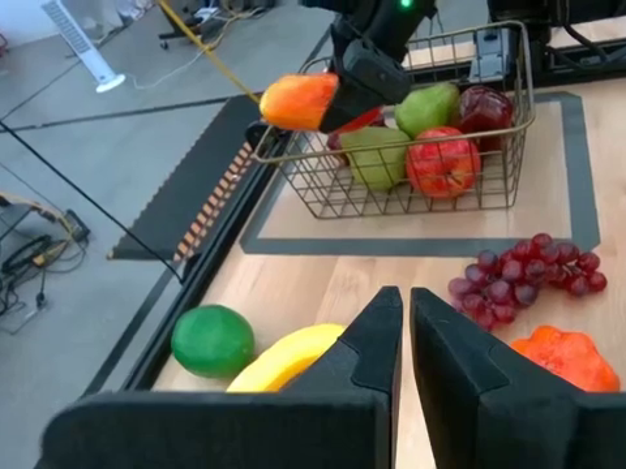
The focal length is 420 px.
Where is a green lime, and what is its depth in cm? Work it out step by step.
Pixel: (213, 340)
Edge pixels: (171, 341), (253, 341)
Apparent span = 253 − 171 = 82 px
Actual span ≈ 7.5 cm
Distance = focal length × actual span ÷ apparent span = 420 × 7.5 ÷ 82 = 38.4 cm
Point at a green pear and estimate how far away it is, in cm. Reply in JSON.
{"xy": [424, 111], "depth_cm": 51.5}
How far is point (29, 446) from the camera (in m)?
1.475
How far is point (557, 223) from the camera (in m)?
0.428
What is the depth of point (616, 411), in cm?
3.5
